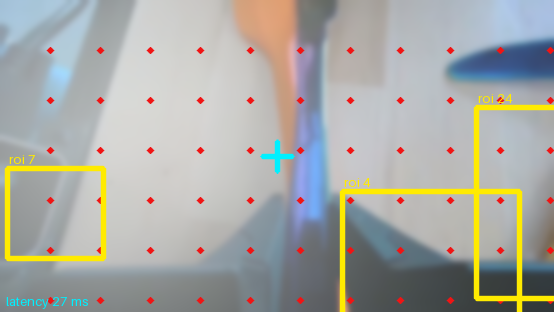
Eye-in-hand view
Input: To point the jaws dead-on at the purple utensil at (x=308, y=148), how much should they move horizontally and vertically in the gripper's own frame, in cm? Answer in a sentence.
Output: 0.1 cm left and 2.4 cm up should do it.
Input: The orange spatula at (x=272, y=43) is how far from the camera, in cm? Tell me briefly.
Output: Maybe 11.8 cm.
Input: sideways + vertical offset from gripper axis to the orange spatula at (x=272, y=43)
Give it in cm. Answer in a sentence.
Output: That's 1.5 cm left and 5.9 cm up.
